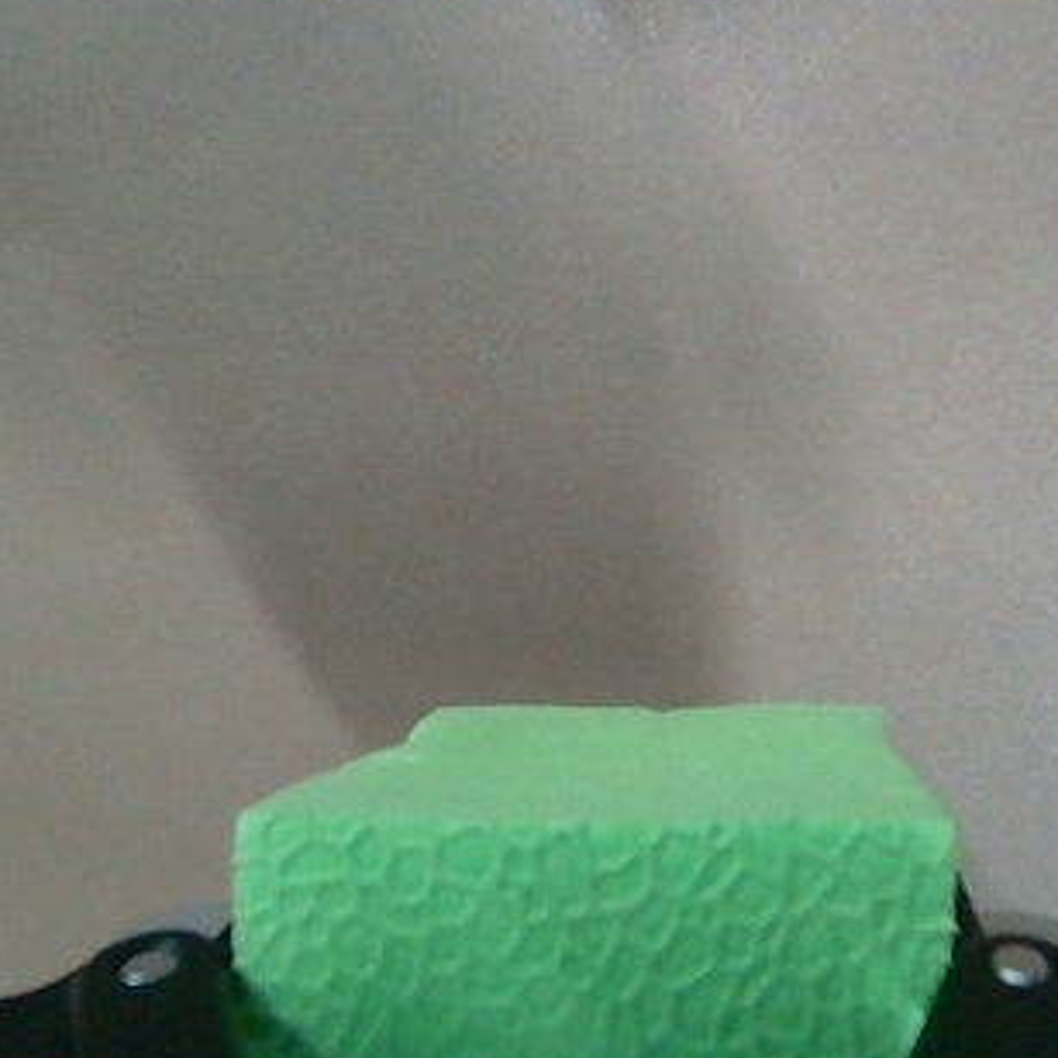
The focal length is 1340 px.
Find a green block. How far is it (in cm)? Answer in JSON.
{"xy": [560, 945], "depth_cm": 11.0}
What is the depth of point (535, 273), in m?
0.23
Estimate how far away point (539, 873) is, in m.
0.11
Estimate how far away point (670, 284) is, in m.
0.22
